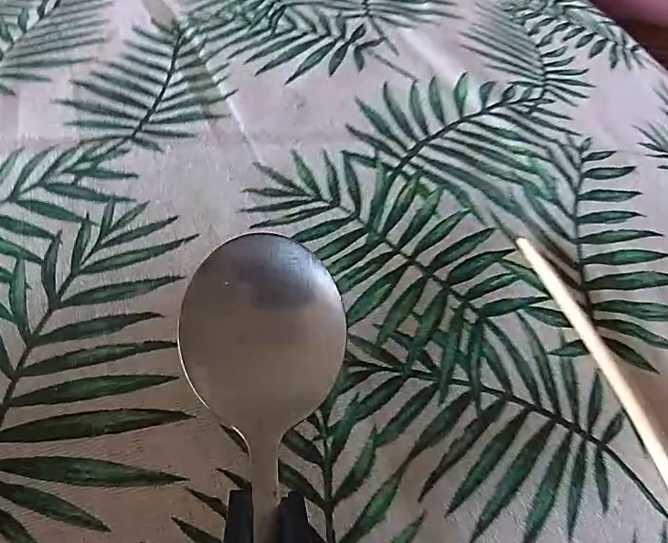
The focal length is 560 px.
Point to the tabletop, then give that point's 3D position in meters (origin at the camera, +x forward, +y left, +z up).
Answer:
[84,132], at (0.212, 0.100, 0.061)

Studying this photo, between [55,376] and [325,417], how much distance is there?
8.1cm

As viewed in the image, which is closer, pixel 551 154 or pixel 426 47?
pixel 551 154

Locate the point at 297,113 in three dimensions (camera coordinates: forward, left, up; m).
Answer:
(0.229, 0.014, 0.066)

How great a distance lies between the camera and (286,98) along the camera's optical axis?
235mm

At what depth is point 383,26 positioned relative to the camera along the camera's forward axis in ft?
0.934

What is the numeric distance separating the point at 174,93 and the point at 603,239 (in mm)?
188

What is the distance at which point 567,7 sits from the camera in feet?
1.147

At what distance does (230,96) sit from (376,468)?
0.165 m

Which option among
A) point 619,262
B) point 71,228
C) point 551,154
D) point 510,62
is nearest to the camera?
point 71,228

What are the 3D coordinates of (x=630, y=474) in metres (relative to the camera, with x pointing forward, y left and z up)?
(0.154, -0.097, -0.060)

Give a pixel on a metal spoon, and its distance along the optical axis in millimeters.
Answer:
(262, 332), 140 millimeters

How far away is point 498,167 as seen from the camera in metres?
0.224

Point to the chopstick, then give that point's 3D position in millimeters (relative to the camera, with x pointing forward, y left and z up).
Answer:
(609, 373), at (173, -95, -31)

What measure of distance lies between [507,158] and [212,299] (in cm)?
14.9

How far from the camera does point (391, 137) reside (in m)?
0.226

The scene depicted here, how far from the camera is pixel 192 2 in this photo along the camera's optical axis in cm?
28.6

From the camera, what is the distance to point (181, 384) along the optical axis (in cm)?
15.4

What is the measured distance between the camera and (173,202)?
19.3 centimetres

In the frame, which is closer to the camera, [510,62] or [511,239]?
[511,239]
